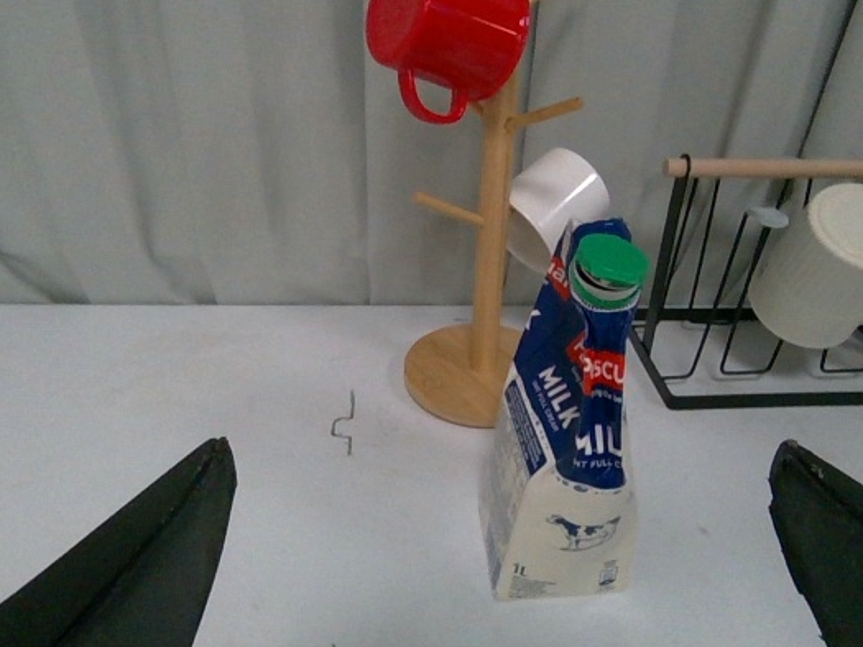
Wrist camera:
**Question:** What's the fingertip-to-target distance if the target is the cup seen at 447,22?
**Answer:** About 29.5 cm

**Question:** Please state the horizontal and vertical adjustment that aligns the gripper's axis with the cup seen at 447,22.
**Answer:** Right by 0.1 cm, up by 2.8 cm

